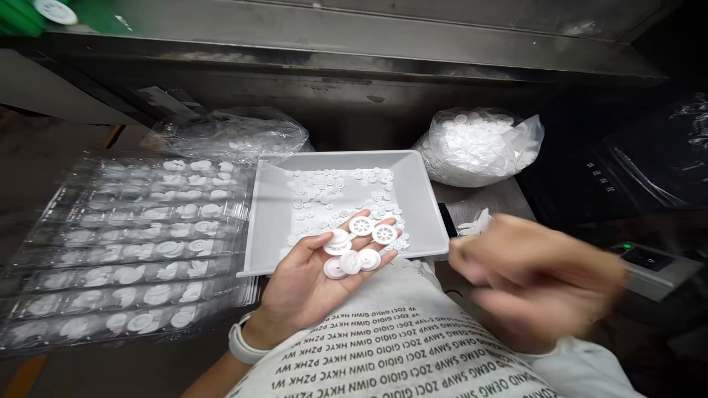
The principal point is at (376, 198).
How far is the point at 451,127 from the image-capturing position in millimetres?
443

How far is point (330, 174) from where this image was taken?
0.58 m

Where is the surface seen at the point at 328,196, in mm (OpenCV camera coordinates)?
(-149, -9, 551)

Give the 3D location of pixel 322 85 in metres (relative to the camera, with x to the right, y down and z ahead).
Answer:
(-0.132, -0.365, 0.430)

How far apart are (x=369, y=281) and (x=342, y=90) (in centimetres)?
55.5

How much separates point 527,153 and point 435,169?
21.6 centimetres

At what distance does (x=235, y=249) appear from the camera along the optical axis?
0.41m

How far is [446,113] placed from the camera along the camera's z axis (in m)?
0.46

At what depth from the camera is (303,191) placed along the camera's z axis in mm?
544

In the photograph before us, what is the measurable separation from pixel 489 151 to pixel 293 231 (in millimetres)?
558

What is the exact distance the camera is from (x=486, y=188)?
65.8 centimetres

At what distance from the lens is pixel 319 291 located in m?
0.17

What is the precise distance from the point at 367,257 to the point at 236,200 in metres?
0.40

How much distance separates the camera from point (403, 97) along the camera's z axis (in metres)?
0.51

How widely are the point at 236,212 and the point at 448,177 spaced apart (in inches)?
22.20

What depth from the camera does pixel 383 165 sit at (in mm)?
620

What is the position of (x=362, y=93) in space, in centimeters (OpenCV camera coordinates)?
(-3.8, -36.2, 46.1)

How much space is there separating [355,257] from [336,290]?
1.72 inches
